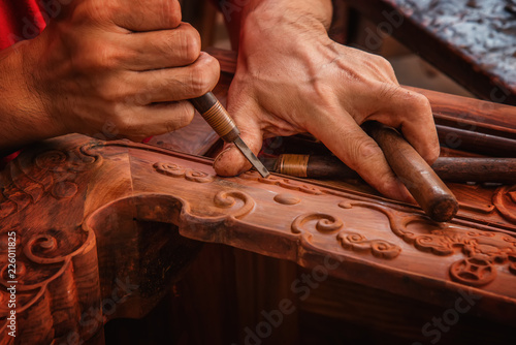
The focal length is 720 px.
### Quick one: is the carving tool @ x=414, y=173 under 40 mm wide?
Yep

### How far is it from the carving tool @ x=414, y=173 over to the wood chisel @ x=225, y=127 in millimetres?
121

### Find the depth of the carving tool @ x=414, y=173. (in millimetres)
438

